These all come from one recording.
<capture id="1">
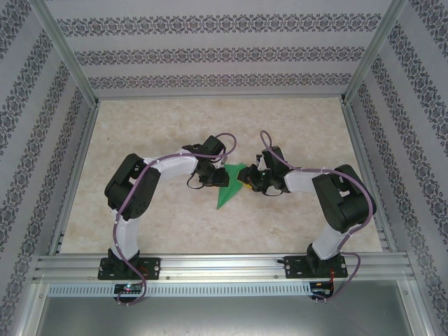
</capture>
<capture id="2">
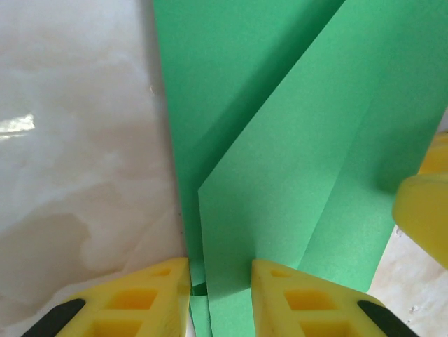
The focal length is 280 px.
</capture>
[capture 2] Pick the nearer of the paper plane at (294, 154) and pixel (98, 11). pixel (98, 11)
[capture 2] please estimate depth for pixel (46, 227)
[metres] 0.072
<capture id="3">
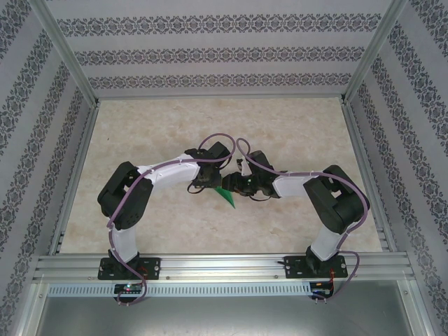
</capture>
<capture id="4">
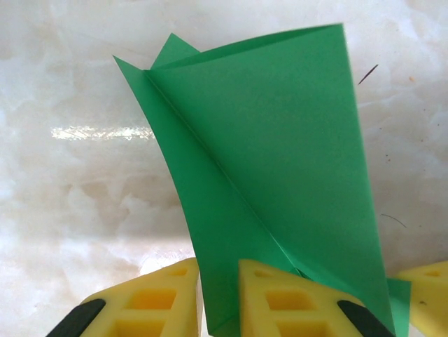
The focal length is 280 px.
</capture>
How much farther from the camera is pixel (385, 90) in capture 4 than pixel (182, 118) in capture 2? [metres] 0.032
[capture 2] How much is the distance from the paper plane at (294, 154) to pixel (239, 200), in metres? 0.026
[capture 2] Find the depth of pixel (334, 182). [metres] 0.110
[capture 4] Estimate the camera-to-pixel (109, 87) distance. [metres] 0.104
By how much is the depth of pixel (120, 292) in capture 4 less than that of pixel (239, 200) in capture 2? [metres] 0.025
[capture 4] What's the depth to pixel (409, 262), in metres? 0.125
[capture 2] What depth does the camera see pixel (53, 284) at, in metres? 0.078
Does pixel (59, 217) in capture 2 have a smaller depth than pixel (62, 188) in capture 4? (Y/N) Y
